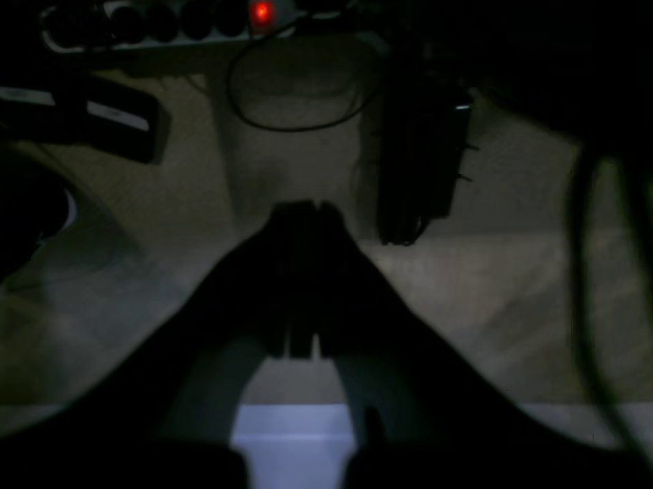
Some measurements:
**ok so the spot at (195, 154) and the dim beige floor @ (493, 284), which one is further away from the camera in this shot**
The dim beige floor @ (493, 284)

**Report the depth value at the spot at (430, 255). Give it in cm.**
Around 77.1cm

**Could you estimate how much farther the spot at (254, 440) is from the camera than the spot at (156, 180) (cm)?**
Around 31.0cm

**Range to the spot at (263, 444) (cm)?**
Around 95.5cm

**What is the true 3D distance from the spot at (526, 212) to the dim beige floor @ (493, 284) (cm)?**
Around 18.1cm

